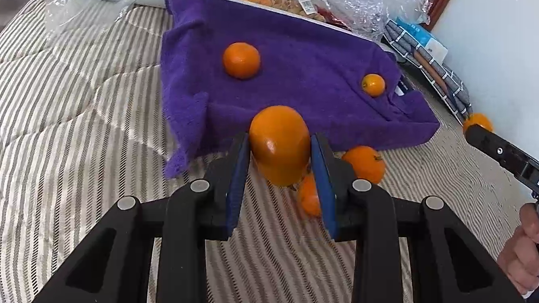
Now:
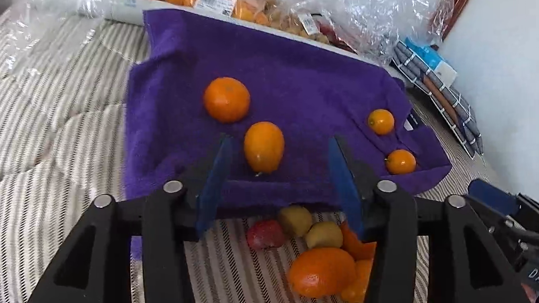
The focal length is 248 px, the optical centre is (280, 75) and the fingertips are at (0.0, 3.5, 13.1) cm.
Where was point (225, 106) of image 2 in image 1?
[241, 64]
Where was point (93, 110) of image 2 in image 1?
[128, 71]
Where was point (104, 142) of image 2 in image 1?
[139, 94]
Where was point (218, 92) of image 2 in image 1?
[235, 53]
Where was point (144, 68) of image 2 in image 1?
[175, 34]
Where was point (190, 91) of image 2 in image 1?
[212, 52]
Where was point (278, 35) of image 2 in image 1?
[281, 13]
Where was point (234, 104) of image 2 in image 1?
[247, 62]
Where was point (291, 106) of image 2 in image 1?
[296, 69]
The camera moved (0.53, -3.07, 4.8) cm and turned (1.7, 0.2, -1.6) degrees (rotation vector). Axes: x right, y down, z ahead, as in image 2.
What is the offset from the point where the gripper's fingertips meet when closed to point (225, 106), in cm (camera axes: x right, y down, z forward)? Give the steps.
Match in image 1: (241, 64)
Lens distortion: small
With the camera's turn undone = (241, 64) rotated by (-1.7, -0.2, 1.6) degrees = (240, 70)
Disparity in y = 70 - 106 = -36 px
Pixels from centre = 70 - 75 = -5 px
Depth = (focal length × move down - pixels from centre × move ahead) / disparity = (248 × (-3.07) - (-5) × 4.8) / (-36) = (-761.36 - (-24)) / (-36) = -737.36 / (-36) = 20.5 cm
Right of the camera = (x - centre x) × depth / focal length = (225 - 280) × 20.5 / 248 = -4.5 cm
Down from the camera = (y - centre y) × depth / focal length = (106 - 75) × 20.5 / 248 = 2.6 cm
Offset = (right, down, depth) - fingertips = (-4.5, 2.6, 20.5) - (0.0, 3.5, 13.1) = (-4.5, -0.9, 7.4) cm
Would closing now pinch that exact spot? no
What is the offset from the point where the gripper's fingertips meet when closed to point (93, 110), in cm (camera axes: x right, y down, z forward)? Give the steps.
Match in image 1: (128, 71)
Lens distortion: too large to triangulate
Depth by eye ≈ 15.9 cm
Right of the camera ≈ -15.3 cm
Down from the camera ≈ 2.9 cm
Offset = (right, down, depth) - fingertips = (-15.3, 2.9, 15.9) - (0.0, 3.5, 13.1) = (-15.3, -0.6, 2.8) cm
Would closing now pinch that exact spot? no
